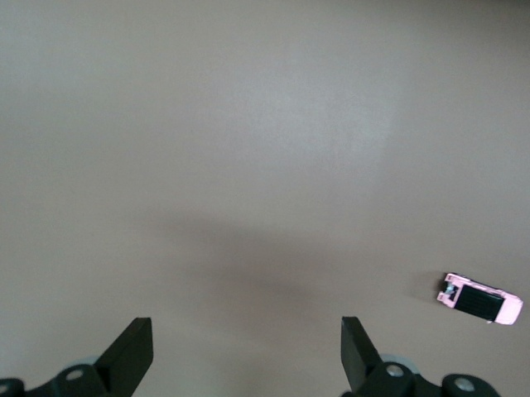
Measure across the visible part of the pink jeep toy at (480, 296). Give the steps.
Real size ≈ 5.1 cm
Edge pixels: (474, 315), (485, 285)
Apparent size = √((485 − 474)² + (315 − 285)²) = 32 px
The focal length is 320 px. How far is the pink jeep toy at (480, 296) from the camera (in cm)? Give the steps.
Distance = focal length × real size ÷ apparent size = 320 × 5.1 ÷ 32 = 51.0 cm
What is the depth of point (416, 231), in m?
0.529
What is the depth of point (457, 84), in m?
0.498
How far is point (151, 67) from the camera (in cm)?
52.7
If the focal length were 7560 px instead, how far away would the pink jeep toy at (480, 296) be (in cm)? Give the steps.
Distance = focal length × real size ÷ apparent size = 7560 × 5.1 ÷ 32 = 1204.9 cm
